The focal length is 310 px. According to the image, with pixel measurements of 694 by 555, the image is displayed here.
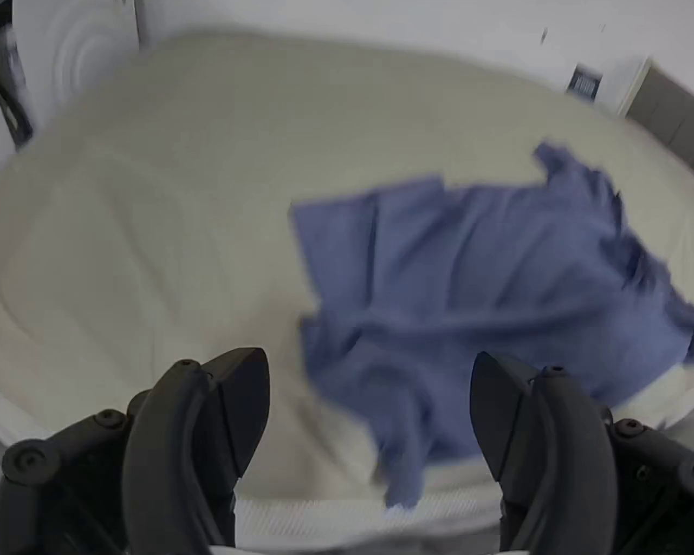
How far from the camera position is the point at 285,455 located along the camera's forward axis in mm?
222

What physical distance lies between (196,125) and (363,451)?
1.709ft

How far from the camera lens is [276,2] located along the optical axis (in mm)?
759

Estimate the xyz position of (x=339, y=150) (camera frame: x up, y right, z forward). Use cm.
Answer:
(19.0, -1.3, 43.5)

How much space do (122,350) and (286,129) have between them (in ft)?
1.30

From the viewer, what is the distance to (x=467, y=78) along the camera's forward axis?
2.484 feet

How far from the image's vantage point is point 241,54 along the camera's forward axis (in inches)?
26.33

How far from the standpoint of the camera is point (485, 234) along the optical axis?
35.3cm

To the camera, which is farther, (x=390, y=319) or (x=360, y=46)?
(x=360, y=46)

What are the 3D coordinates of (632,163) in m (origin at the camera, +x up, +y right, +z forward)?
(0.302, 0.853, 0.600)

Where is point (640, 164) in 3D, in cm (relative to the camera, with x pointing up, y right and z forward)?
(30.8, 91.6, 61.1)

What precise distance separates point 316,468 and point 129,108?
2.251 feet

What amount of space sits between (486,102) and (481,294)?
61.1cm

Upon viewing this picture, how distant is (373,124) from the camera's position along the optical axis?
493mm

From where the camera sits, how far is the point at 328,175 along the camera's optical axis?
39.9 cm

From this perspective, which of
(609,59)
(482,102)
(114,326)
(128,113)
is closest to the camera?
(114,326)

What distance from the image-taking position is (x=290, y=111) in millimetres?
490

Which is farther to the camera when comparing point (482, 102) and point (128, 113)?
point (482, 102)

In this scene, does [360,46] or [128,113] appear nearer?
[128,113]

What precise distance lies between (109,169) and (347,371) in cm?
44.5

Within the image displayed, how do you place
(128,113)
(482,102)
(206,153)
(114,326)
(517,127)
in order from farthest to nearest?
1. (482,102)
2. (517,127)
3. (128,113)
4. (206,153)
5. (114,326)

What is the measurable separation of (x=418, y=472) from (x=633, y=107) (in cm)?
174.0

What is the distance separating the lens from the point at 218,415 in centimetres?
7.9
